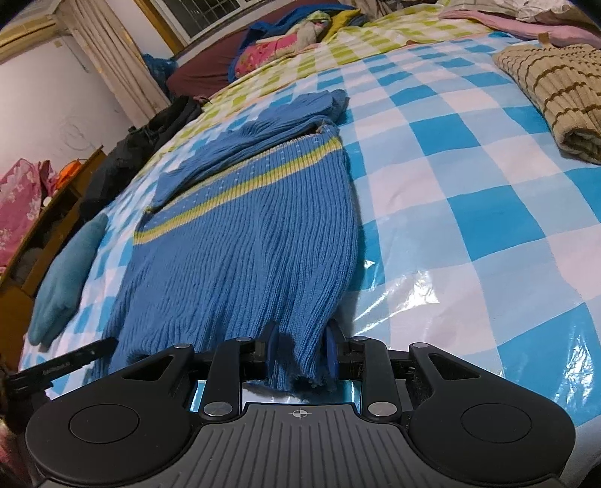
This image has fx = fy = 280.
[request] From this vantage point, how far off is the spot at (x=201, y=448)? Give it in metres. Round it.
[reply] Approximately 0.04 metres
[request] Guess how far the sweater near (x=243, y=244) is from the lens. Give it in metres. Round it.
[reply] Approximately 0.25 metres
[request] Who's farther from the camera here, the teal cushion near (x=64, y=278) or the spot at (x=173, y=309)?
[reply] The teal cushion near (x=64, y=278)
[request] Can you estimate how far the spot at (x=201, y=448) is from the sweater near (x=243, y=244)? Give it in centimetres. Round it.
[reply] Approximately 21 centimetres
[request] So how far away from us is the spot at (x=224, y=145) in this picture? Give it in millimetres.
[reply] Approximately 408 millimetres
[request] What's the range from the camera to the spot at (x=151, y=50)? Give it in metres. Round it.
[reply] Approximately 1.82 metres
